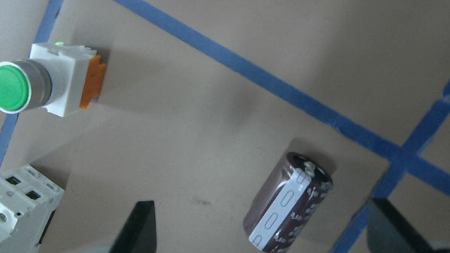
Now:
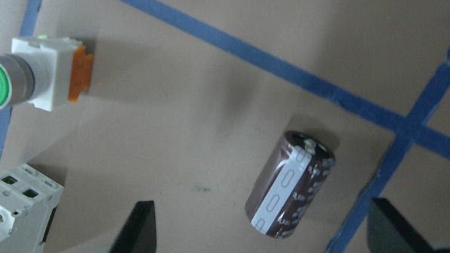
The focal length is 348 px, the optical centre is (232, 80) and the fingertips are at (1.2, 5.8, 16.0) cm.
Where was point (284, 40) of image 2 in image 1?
[290, 64]
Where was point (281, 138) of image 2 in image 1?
[283, 159]
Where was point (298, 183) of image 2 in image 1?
[297, 203]
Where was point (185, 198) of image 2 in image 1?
[184, 210]
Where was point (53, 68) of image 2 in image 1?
[69, 76]
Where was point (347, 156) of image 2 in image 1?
[343, 181]
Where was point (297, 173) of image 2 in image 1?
[296, 194]
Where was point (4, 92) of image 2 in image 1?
[23, 97]
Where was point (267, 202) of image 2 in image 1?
[266, 219]
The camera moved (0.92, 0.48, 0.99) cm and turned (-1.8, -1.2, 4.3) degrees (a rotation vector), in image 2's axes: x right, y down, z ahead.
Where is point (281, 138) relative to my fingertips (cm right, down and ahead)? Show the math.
In image 1: (283, 159)
Lens distortion: small
Corrected for the turn = (283, 159) rotated by (1.8, 1.2, -4.3) degrees = (295, 144)
Parallax in x = 295 - 281 = 14 px
Pixels from centre = 295 - 232 = 63 px
Depth = (focal length × move right - pixels from centre × move ahead) / parallax = (348 × 0.92 - 63 × 0.99) / 14 = (320.16 - 62.37) / 14 = 257.79 / 14 = 18.4 cm
Right of the camera = (x - centre x) × depth / focal length = (281 - 232) × 18.4 / 348 = 2.6 cm
Down from the camera = (y - centre y) × depth / focal length = (138 - 80) × 18.4 / 348 = 3.1 cm
From the fingertips = (right, down, depth) - fingertips = (2.6, 3.1, 18.4) - (1.2, 5.8, 16.0) = (1.4, -2.7, 2.4) cm
If I closed now, would that point be between the fingertips? no
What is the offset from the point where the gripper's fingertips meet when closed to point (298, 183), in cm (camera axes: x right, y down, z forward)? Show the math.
In image 1: (297, 203)
Lens distortion: small
Corrected for the turn = (297, 203) rotated by (1.8, 1.2, -4.3) degrees = (312, 186)
Parallax in x = 312 - 298 = 14 px
Pixels from centre = 312 - 232 = 80 px
Depth = (focal length × move right - pixels from centre × move ahead) / parallax = (348 × 0.92 - 80 × 0.99) / 14 = (320.16 - 79.2) / 14 = 240.96 / 14 = 17.2 cm
Right of the camera = (x - centre x) × depth / focal length = (298 - 232) × 17.2 / 348 = 3.3 cm
Down from the camera = (y - centre y) × depth / focal length = (183 - 80) × 17.2 / 348 = 5.1 cm
From the fingertips = (right, down, depth) - fingertips = (3.3, 5.1, 17.2) - (1.2, 5.8, 16.0) = (2.1, -0.7, 1.2) cm
If I closed now, would that point be between the fingertips? maybe
